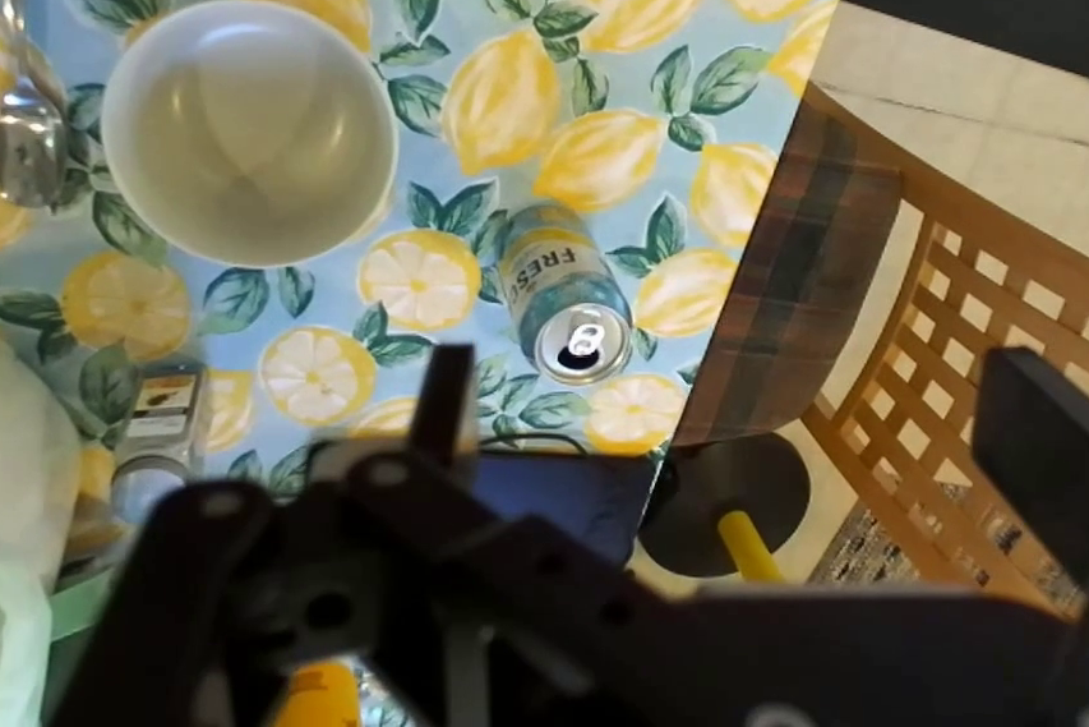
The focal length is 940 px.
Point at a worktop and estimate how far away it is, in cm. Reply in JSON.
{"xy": [427, 164], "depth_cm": 57.2}
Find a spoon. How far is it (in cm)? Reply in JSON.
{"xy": [10, 10], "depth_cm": 48.1}
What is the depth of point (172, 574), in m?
0.095
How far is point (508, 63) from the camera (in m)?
0.554
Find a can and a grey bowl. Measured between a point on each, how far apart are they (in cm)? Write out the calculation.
Can: pixel (564, 286), depth ≈ 51.1 cm
Grey bowl: pixel (250, 132), depth ≈ 53.3 cm
Offset in the image plane ≈ 19.9 cm
Depth offset = 53.3 - 51.1 = 2.2 cm
Straight-line distance = √(offset in the image plane² + depth offset²) = √(19.9² + 2.2²) = 20.0 cm
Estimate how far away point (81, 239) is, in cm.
54.9
